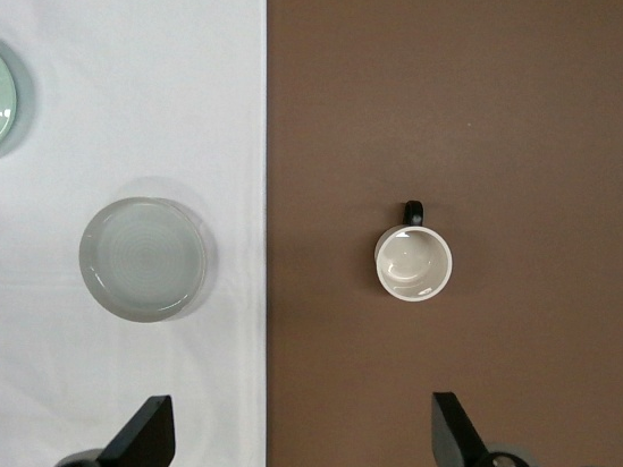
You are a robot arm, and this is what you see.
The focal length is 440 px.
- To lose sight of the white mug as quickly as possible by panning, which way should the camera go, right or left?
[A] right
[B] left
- [B] left
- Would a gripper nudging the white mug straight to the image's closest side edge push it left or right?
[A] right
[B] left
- [A] right
